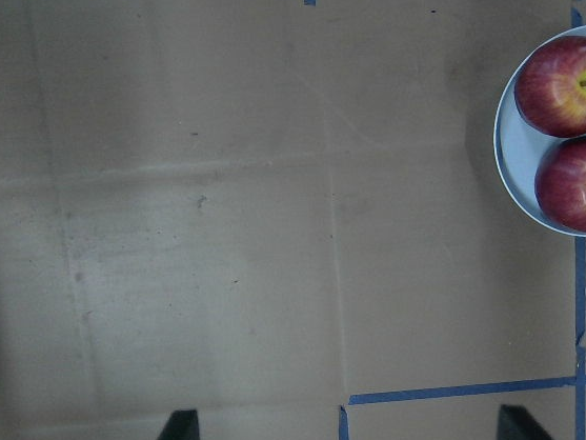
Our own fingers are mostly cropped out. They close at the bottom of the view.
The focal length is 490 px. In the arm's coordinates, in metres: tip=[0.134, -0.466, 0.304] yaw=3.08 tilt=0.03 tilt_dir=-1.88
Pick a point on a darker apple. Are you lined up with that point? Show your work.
Darker apple: at (570, 84)
Where the gripper would land: (322, 281)
Gap right in the picture ≈ 0.191 m
Gap up in the picture ≈ 0.158 m
Picture right, in the arm's axes = (cos(yaw), sin(yaw)) = (cos(3.08), sin(3.08)) = (-0.998, 0.062)
Picture up, in the arm's axes = (-sin(yaw), cos(yaw)) = (-0.062, -0.998)
Move = gap right × picture right + gap up × picture up = 0.191 × (-0.998, 0.062) + 0.158 × (-0.062, -0.998) = (-0.200, -0.146) m
Target = tip + move = (0.134, -0.466) + (-0.200, -0.146) = (-0.066, -0.612) m
Distance to move = √((-0.200)² + (-0.146)²) = 0.248 m
Lined up (within 0.02 m)? 0.248 ≥ 0.02, so no
